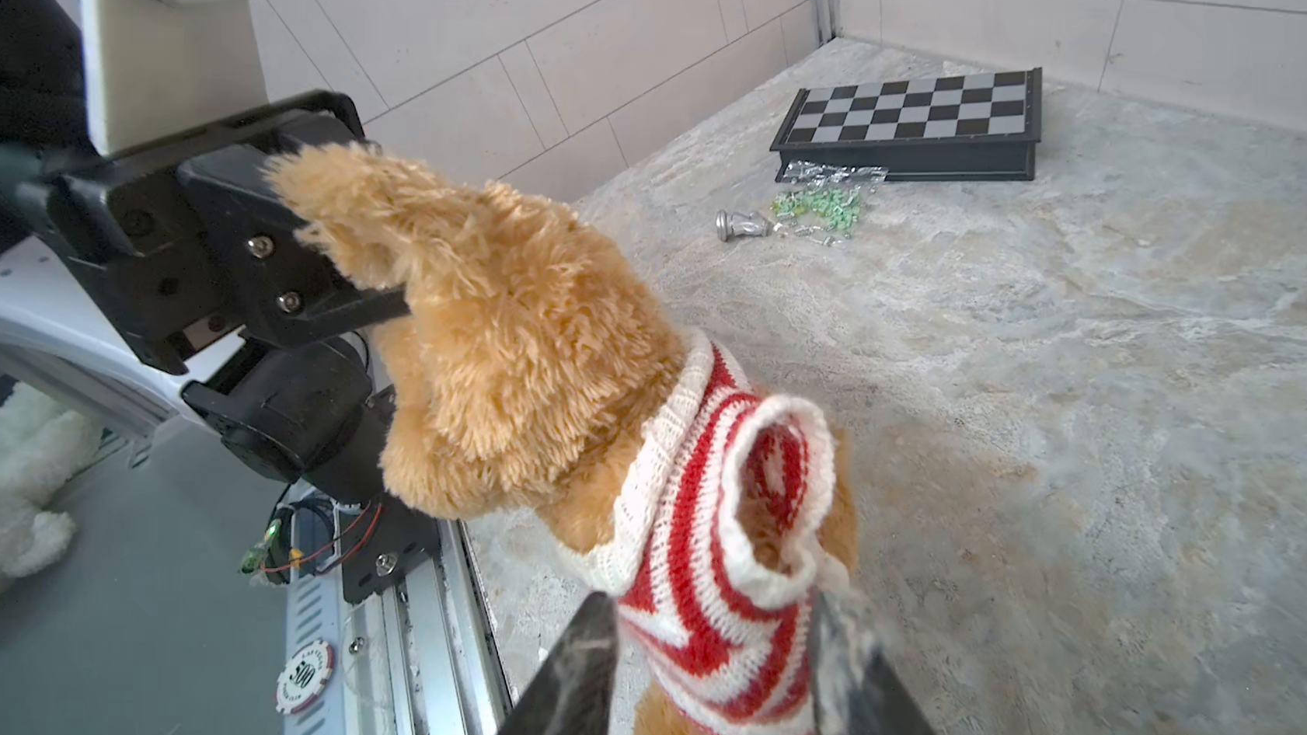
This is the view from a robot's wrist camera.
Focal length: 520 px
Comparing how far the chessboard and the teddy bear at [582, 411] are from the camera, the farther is the chessboard.
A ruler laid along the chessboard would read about 24.6 cm.
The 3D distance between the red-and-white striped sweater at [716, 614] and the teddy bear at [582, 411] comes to 6.1 cm.
